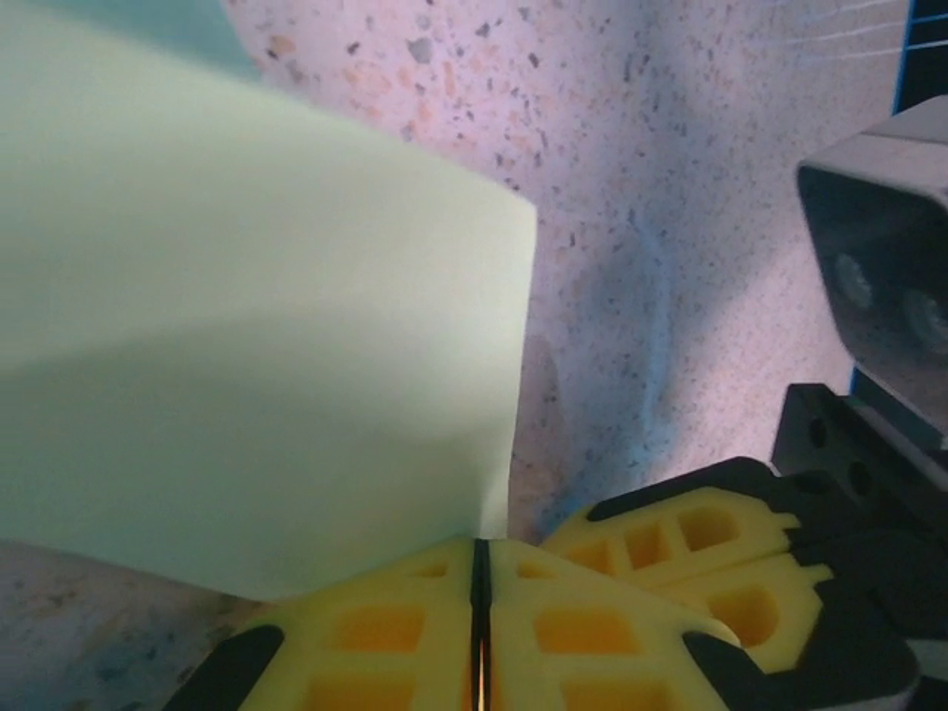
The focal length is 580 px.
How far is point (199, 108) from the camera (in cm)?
6.0
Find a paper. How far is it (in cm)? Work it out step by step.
Location: (264, 302)
Edge pixels: (220, 589), (272, 93)
Size in the image = √((272 − 220)² + (589 − 93)²) = 499 px
True size ≈ 6.0 cm
Depth = focal length × true size ÷ size in the image = 580 × 6.0 ÷ 499 = 7.0 cm
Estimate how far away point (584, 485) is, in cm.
14.2
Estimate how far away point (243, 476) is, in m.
0.069
